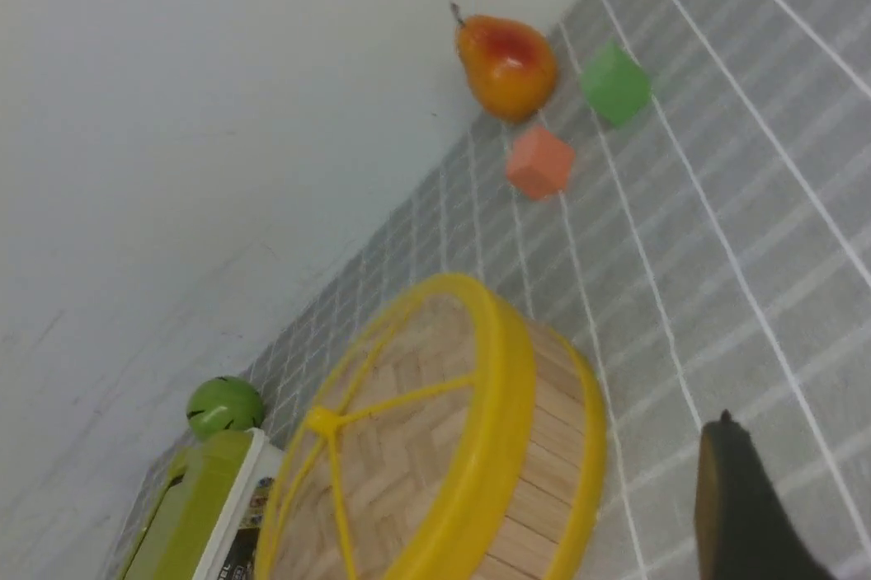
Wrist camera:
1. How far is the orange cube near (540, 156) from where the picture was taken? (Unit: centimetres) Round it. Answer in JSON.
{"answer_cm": 56}
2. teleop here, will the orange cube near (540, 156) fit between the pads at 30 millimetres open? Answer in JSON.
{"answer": false}
